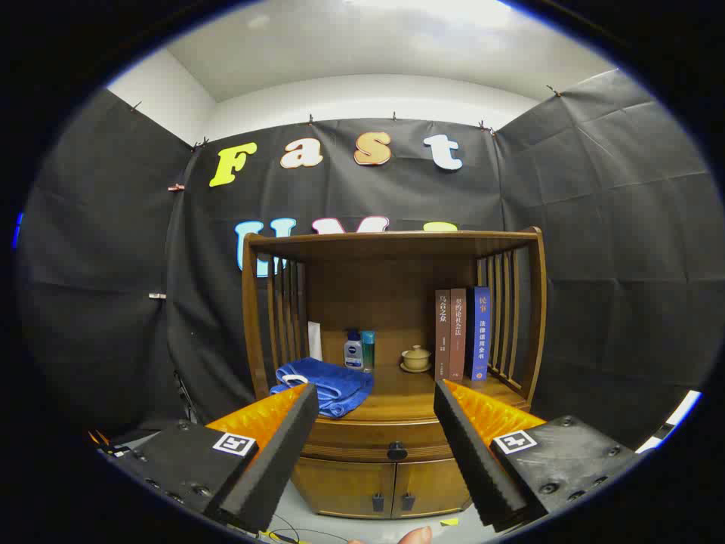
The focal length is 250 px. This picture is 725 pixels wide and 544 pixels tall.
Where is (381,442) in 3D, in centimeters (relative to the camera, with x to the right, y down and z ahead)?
(3.0, 36.5, 35.7)

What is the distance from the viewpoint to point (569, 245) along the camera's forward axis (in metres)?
0.74

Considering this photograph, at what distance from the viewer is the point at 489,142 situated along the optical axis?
3.881 ft

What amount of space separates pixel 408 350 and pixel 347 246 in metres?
0.43

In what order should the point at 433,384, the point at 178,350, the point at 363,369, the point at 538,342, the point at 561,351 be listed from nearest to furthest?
the point at 538,342, the point at 433,384, the point at 363,369, the point at 561,351, the point at 178,350

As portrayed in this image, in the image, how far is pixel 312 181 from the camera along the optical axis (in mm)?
1148

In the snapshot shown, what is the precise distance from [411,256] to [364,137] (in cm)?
98.7

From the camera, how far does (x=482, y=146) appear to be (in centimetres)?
118.0

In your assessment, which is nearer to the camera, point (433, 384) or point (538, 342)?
point (538, 342)

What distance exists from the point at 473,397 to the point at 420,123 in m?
1.60

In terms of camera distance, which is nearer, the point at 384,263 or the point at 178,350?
the point at 384,263

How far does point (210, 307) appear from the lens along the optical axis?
3.487 ft

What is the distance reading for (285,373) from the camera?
46.3cm

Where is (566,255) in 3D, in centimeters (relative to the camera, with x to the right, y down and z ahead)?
(83.2, -9.3, 76.3)

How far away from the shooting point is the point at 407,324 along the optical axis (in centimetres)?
71.9

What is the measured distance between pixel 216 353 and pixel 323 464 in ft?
3.21

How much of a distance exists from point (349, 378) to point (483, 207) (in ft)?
3.64

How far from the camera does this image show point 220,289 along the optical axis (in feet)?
3.49

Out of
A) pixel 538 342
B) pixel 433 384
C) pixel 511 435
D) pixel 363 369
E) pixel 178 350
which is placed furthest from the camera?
pixel 178 350

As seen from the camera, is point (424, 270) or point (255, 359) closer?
point (255, 359)

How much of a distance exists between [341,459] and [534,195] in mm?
1371

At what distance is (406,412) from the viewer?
403 mm

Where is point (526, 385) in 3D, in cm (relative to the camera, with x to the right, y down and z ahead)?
(32.5, 26.0, 36.5)
